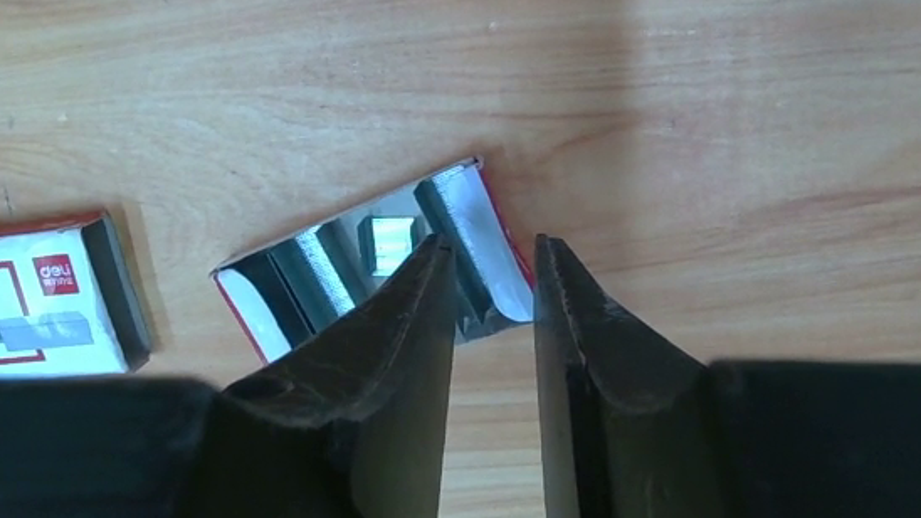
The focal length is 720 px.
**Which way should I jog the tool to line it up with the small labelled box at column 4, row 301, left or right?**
left

